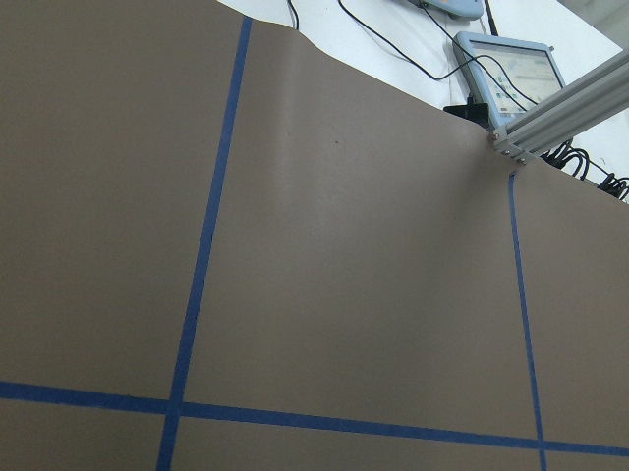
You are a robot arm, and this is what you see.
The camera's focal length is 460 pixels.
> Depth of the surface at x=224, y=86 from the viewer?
44.5 centimetres
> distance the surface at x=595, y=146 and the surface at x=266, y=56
87.0 centimetres
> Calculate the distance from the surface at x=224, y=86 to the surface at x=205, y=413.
29.7 centimetres
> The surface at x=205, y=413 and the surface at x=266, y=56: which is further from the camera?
the surface at x=266, y=56
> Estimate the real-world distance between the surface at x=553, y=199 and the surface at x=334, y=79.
38.1 centimetres
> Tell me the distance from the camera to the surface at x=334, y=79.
52.4 centimetres
